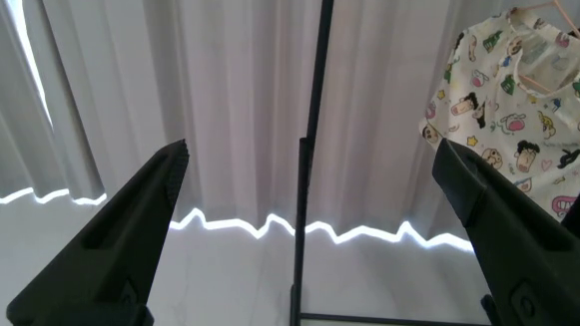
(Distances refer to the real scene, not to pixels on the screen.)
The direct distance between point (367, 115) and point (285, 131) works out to 0.331 meters.
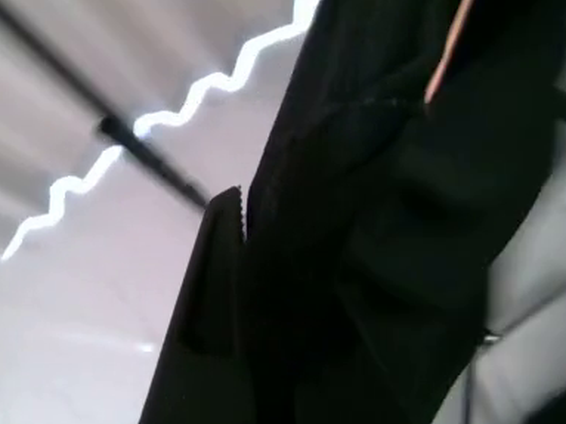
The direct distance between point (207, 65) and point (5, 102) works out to 0.555 meters.
